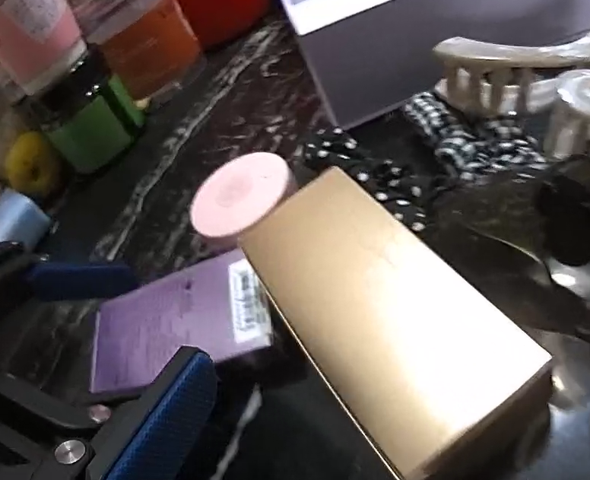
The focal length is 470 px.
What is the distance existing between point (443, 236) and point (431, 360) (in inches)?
1.59

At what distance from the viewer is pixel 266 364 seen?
169 millimetres

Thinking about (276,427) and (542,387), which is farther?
(276,427)

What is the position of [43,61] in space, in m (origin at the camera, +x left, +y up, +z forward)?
(0.184, 0.117, 0.280)

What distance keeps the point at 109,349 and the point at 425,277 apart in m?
0.14

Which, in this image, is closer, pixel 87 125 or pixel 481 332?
pixel 481 332

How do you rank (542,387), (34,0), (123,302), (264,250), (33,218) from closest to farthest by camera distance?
(542,387) → (264,250) → (123,302) → (34,0) → (33,218)

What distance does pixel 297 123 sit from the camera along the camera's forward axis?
26.3cm

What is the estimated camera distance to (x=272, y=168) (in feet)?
0.68

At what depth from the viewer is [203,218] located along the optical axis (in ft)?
0.68

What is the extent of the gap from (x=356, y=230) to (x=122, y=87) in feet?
0.88

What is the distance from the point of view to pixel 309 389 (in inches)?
6.17

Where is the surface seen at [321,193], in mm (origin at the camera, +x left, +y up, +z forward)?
(-9, 15, 155)

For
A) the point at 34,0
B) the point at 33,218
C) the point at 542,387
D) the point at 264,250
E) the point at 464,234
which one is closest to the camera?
the point at 542,387

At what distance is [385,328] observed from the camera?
0.11 meters

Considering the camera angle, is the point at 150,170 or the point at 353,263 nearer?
the point at 353,263

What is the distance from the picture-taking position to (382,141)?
22.0 centimetres

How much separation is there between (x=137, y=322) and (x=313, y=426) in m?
0.09

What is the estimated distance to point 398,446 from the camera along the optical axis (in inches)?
3.75

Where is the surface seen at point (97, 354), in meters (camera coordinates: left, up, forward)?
(0.090, -0.050, 0.192)

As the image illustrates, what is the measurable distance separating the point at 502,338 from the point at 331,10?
1.065ft

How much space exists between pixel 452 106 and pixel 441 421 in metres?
0.14

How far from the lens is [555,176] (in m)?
0.10
